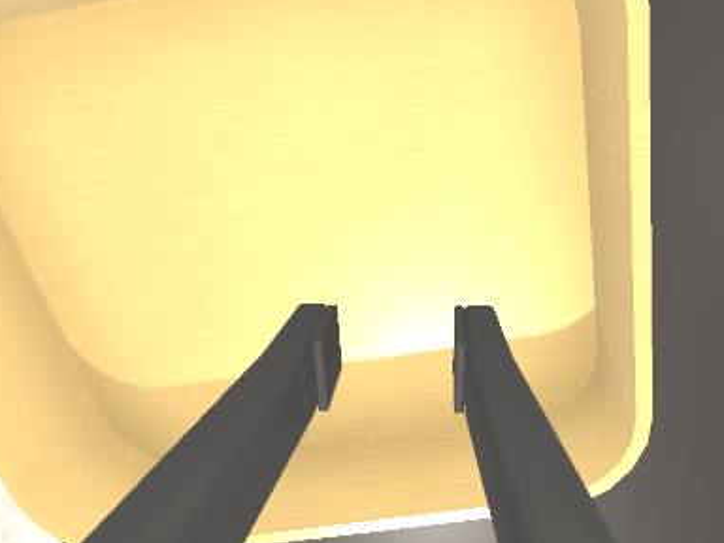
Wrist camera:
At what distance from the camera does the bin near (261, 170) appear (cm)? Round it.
22 cm

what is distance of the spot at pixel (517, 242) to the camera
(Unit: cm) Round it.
22 cm

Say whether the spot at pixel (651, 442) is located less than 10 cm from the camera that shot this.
no

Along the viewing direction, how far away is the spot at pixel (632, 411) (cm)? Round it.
19 cm

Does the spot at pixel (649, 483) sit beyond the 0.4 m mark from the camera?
no

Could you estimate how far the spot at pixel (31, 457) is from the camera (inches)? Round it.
10 in

